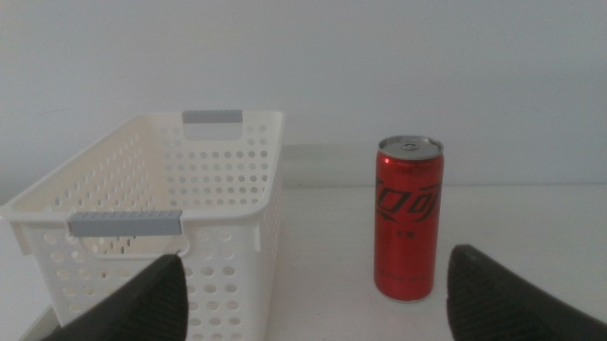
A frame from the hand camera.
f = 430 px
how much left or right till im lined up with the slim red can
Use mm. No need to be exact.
right: 83 millimeters

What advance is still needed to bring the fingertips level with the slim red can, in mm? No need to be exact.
215 millimeters

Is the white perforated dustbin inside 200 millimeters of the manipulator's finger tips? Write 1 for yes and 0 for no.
0

